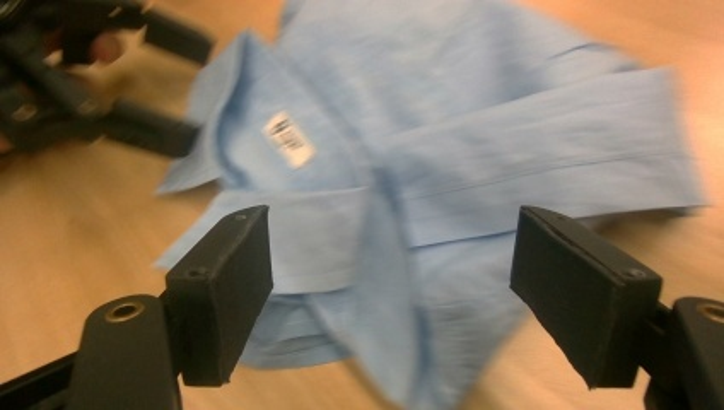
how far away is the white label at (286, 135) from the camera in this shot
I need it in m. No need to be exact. 0.20 m
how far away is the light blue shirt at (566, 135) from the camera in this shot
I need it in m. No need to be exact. 0.17 m
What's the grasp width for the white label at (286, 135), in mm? 15 mm
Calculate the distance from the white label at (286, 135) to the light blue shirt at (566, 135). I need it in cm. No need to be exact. 14 cm
